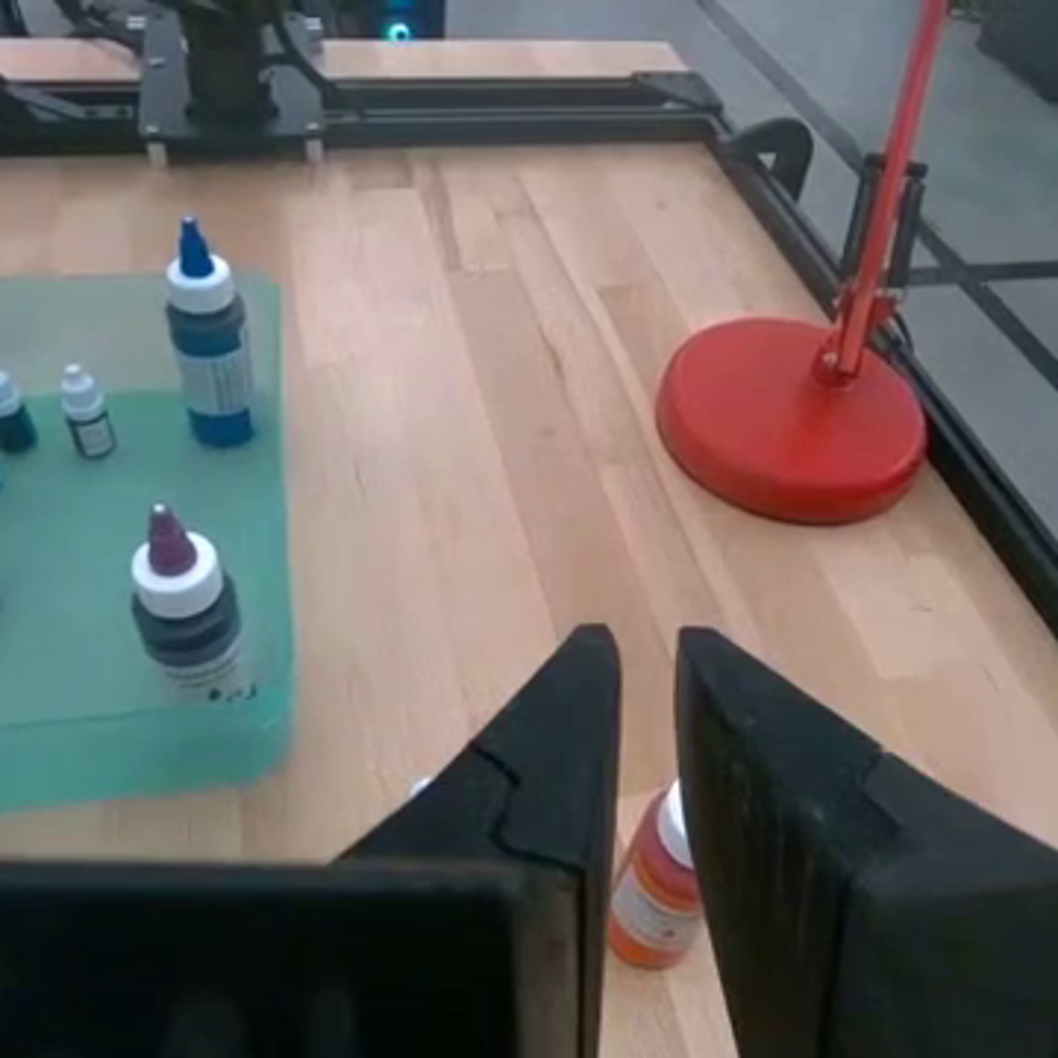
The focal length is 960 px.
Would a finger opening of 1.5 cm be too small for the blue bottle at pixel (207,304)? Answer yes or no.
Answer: Yes
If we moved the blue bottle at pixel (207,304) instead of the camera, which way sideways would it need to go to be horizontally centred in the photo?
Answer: right
